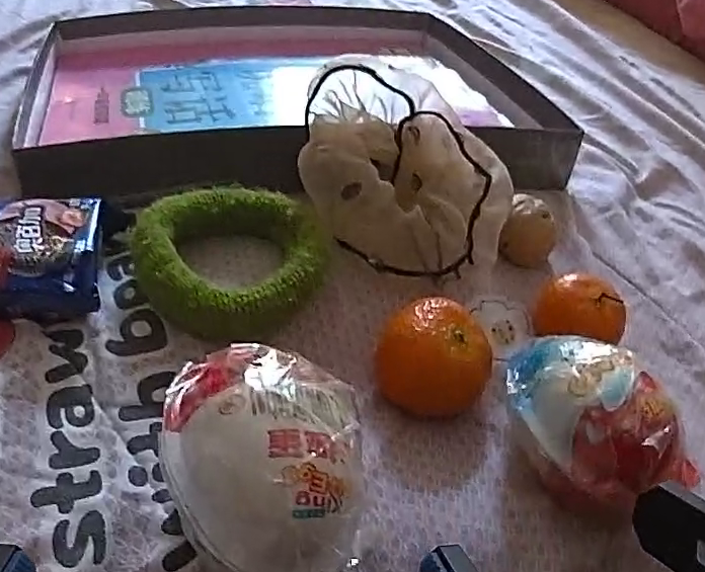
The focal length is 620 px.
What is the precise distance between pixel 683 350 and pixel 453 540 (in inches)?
6.39

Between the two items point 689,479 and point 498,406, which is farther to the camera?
point 498,406

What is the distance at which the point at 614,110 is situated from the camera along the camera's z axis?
481 millimetres

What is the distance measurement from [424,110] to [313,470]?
7.02 inches

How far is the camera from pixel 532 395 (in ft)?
0.62

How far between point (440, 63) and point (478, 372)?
330 millimetres

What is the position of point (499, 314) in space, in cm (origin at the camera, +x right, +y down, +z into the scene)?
(6.1, 1.0, 25.6)

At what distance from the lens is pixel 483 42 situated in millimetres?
540

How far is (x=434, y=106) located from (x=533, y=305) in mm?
98

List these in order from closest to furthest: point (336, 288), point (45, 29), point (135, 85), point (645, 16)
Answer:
point (336, 288)
point (135, 85)
point (45, 29)
point (645, 16)

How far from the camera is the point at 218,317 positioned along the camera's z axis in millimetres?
208

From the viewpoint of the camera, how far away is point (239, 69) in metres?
0.41

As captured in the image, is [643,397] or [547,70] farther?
[547,70]

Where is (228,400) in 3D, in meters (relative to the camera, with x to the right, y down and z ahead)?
(-0.029, 0.027, 0.143)

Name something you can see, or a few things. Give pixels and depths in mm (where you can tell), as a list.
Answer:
- cream drawstring pouch [401, 182]: 276 mm
- red wrapped snack bowl [599, 420]: 169 mm
- green fuzzy ring [234, 248]
- walnut [528, 228]: 272 mm
- white wrapped snack bowl [264, 466]: 132 mm
- shallow grey box [143, 157]: 267 mm

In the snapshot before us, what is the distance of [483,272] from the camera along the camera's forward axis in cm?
24.6

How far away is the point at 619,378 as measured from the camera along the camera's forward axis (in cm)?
17.6

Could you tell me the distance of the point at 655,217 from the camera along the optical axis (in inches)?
13.46
